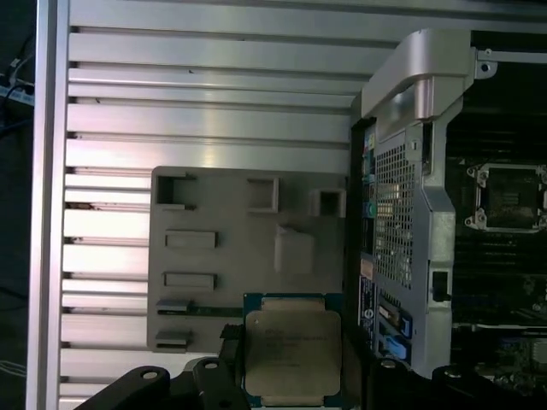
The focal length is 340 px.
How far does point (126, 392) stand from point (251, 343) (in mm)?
63

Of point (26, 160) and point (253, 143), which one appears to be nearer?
point (253, 143)

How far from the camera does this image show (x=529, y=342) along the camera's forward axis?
0.38 m

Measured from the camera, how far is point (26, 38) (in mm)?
1148

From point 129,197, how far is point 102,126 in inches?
3.35

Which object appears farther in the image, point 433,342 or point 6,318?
point 6,318

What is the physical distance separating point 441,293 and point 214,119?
0.28 metres

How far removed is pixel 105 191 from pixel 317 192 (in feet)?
0.78

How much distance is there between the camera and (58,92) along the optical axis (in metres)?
0.38

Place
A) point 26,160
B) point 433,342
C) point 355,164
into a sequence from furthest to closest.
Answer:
point 26,160 > point 355,164 > point 433,342

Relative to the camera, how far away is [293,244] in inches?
9.44

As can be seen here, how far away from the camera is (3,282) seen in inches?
45.78

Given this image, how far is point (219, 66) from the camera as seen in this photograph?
38.0cm

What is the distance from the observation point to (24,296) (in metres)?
1.16

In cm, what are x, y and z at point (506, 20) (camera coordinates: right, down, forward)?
(27.4, -22.3, 39.3)

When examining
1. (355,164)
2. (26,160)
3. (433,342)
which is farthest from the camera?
(26,160)

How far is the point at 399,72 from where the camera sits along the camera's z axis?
0.24 meters

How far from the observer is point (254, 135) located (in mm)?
381

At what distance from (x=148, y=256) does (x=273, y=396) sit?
274 millimetres

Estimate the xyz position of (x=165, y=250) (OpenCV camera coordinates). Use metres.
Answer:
(-0.119, 0.046, 0.373)

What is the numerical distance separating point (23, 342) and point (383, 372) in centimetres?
148.2

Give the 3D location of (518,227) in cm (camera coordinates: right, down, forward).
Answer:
(27.3, 2.1, 37.2)
